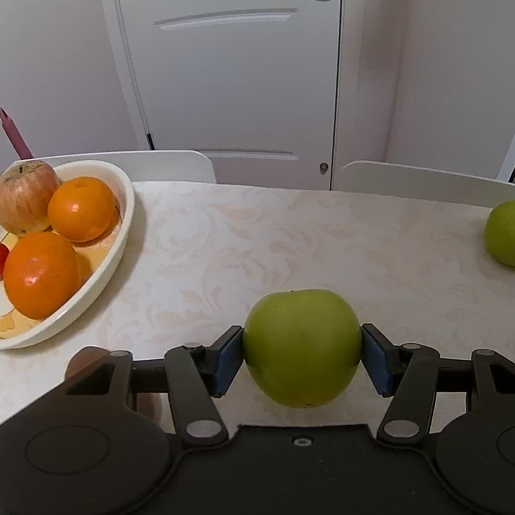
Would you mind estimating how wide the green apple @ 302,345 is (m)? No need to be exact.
Just about 0.05 m.

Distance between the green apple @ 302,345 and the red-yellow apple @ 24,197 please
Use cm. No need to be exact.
Straight line: 26 cm.

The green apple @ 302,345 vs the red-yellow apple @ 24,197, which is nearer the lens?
The green apple is the nearer one.

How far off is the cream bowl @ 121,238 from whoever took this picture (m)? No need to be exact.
The depth is 0.20 m.

